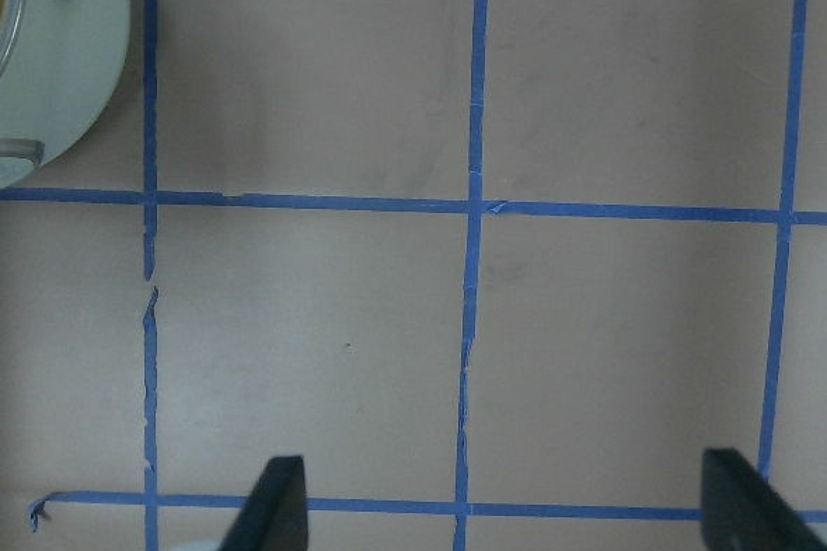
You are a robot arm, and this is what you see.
Question: How far does the arm still need to advance before the fingertips are even with the pot at (56, 35) (cm)?
Answer: 22.6

Question: The pot at (56, 35) - right of the hand or not? True or false?
Answer: false

